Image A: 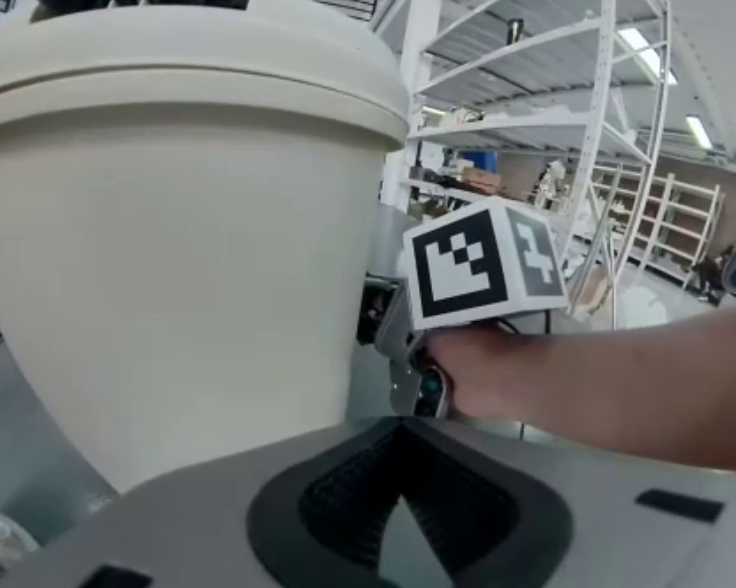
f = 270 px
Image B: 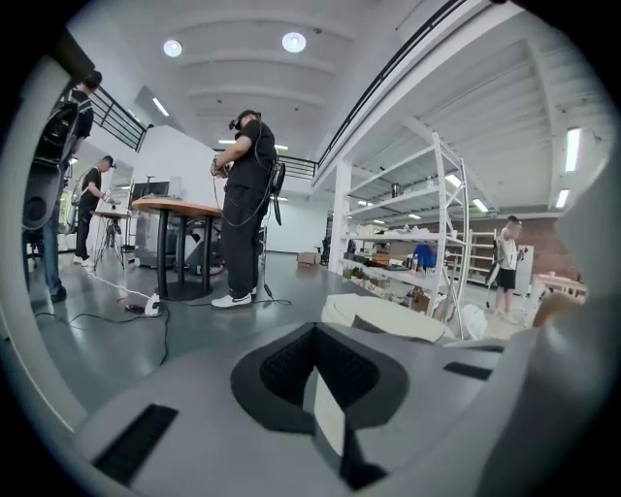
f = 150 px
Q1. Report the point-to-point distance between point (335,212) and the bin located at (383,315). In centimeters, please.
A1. 287.0 centimetres.

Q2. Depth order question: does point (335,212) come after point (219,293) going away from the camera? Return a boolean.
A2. True

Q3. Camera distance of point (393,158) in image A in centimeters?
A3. 248.2 centimetres.

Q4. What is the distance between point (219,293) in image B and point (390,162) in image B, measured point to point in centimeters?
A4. 405.9 centimetres.

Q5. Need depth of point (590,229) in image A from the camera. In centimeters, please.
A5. 90.6 centimetres.

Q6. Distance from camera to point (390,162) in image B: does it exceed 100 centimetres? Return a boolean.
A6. True

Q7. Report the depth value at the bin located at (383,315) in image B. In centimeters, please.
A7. 28.3 centimetres.

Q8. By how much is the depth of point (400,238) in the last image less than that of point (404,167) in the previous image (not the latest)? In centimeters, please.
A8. 101.6 centimetres.

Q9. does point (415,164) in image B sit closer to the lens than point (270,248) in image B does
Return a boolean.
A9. True

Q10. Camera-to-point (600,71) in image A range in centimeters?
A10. 57.4 centimetres.

